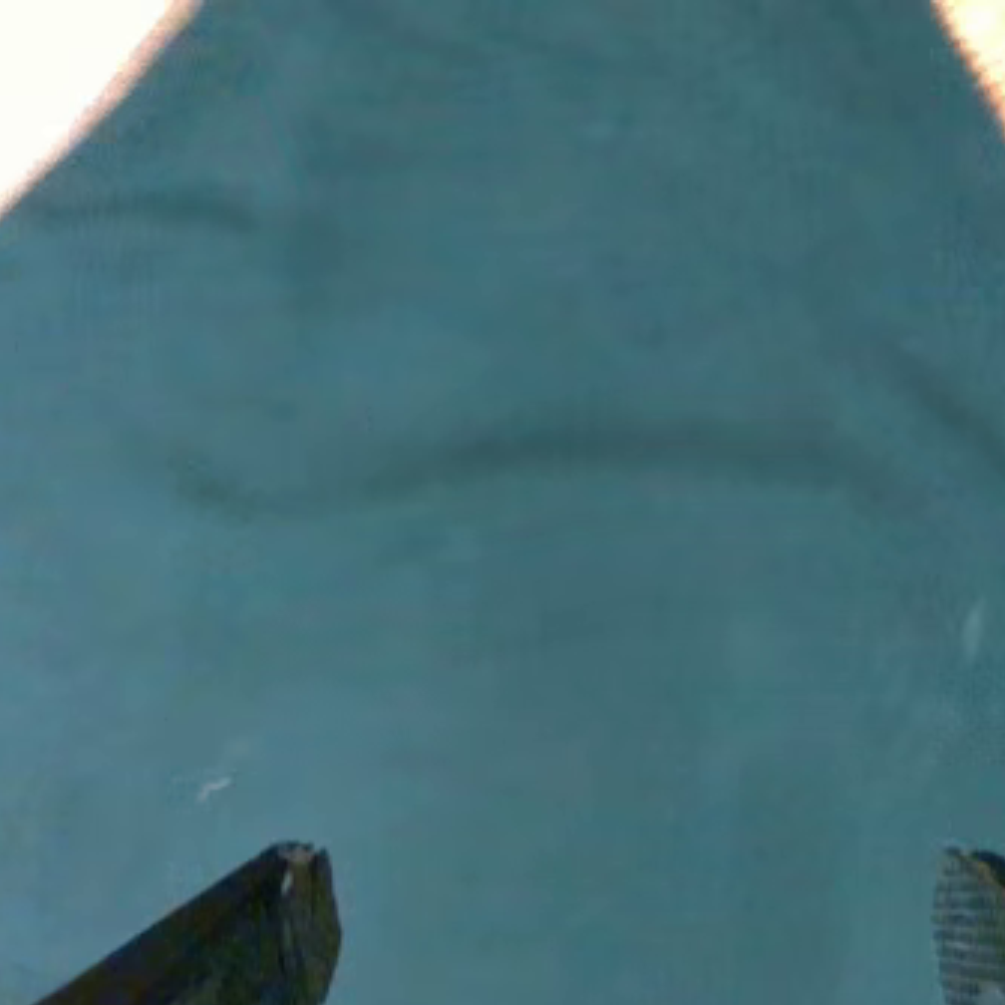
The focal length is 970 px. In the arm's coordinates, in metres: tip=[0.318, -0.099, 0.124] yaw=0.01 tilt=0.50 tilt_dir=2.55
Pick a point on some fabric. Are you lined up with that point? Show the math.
Fabric: at (495, 492)
Spot straight below the gripper: (885, 609)
Gap right in the image ≈ -0.103 m
Gap up in the image ≈ 0.020 m
Image right, in the arm's axes = (cos(yaw), sin(yaw)) = (cos(0.01), sin(0.01)) = (1.000, 0.010)
Image up, in the arm's axes = (-sin(yaw), cos(yaw)) = (-0.010, 1.000)
Move = gap right · image right + gap up · image up = -0.103 · (1.000, 0.010) + 0.020 · (-0.010, 1.000) = (-0.103, 0.019) m
Target = tip + move = (0.318, -0.099) + (-0.103, 0.019) = (0.215, -0.080) m
Distance to move = √((-0.103)² + 0.019²) = 0.105 m
Lined up (within 0.02 m)? 0.105 ≥ 0.02, so no
